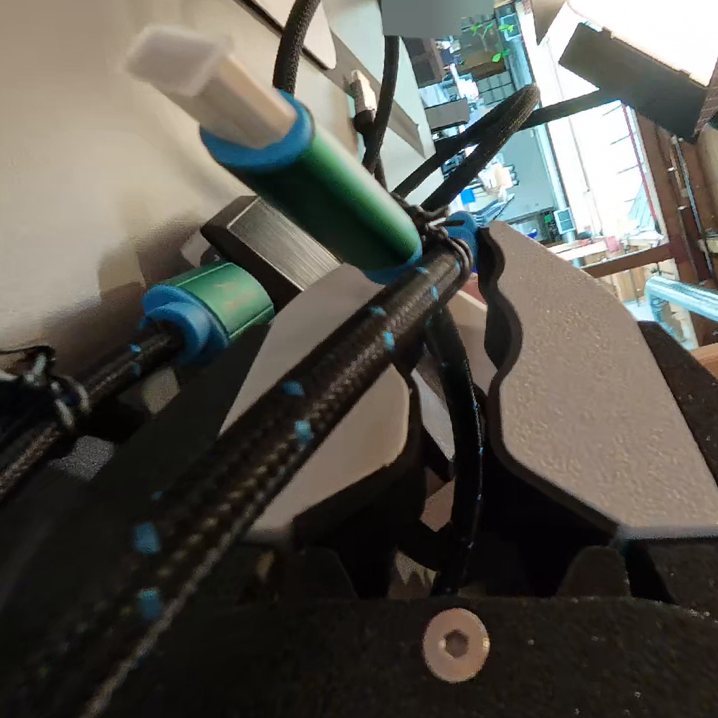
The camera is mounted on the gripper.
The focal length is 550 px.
Of the green plug @ 321,178 and pixel 317,79, nearest the camera position is the green plug @ 321,178.
In this photo, of pixel 603,416 and pixel 640,109, the one closer to the camera is pixel 603,416.
Between pixel 493,700 and pixel 247,192, the lens is nearest to pixel 493,700.
In camera coordinates, pixel 372,60 has a depth of 46.8 cm.
From the lens, pixel 20,473 is about 8.6 cm away.
The 3D distance between the green plug @ 321,178 and pixel 493,700 comes to 5.4 cm.
